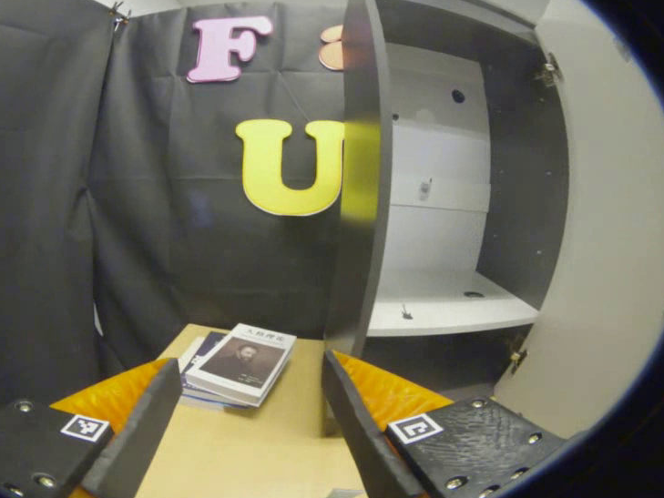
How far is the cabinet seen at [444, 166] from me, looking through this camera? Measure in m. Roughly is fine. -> 0.61
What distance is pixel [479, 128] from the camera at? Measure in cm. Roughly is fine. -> 59
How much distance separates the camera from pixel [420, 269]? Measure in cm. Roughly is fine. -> 67
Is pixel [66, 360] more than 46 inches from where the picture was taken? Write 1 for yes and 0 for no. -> 0
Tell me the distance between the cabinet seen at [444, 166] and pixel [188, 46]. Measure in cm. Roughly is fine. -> 78
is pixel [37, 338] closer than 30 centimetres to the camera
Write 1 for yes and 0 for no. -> 0
